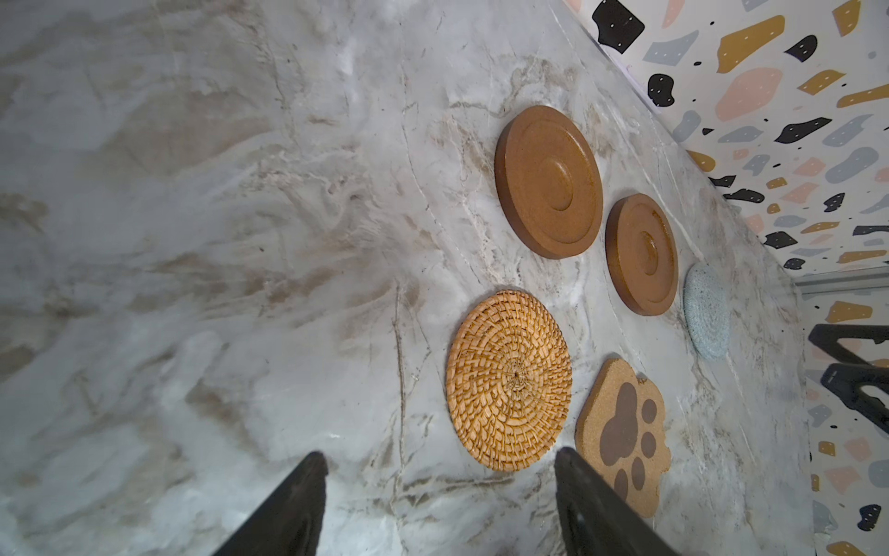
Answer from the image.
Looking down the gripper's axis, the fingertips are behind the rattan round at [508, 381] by 3.6 in.
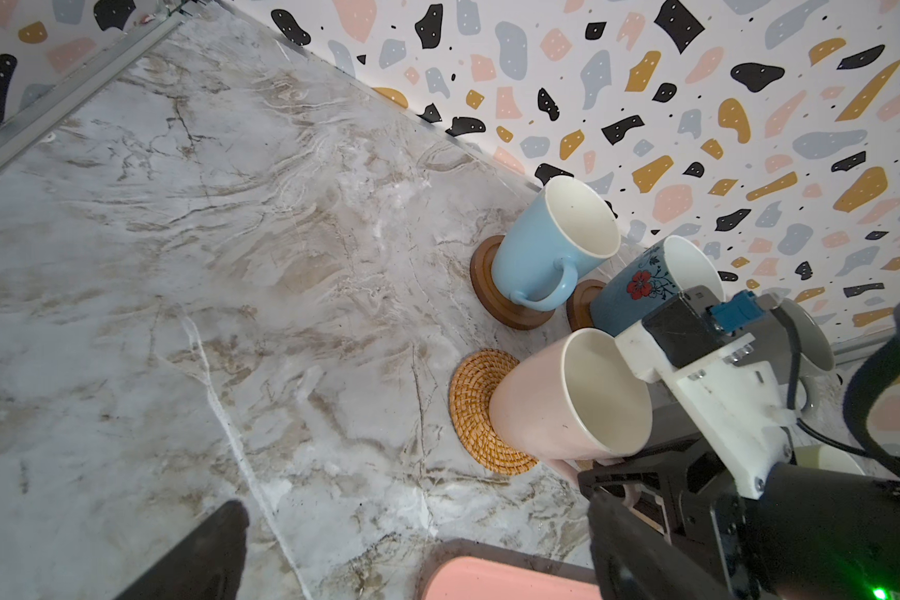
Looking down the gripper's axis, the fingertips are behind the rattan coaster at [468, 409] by 6.9 in.
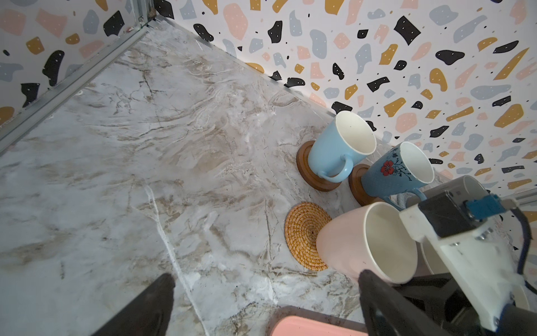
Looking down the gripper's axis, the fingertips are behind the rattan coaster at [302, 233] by 7.0 in.
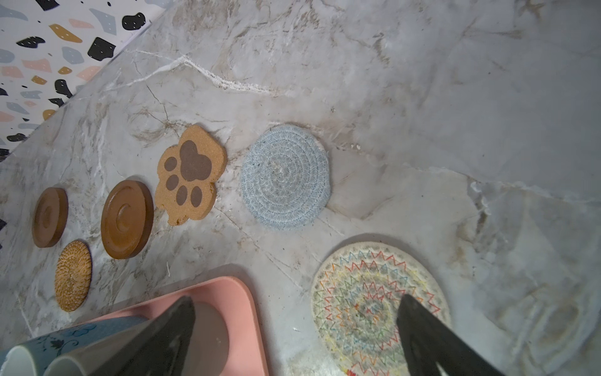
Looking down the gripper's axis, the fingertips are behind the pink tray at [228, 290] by 3.7 in.
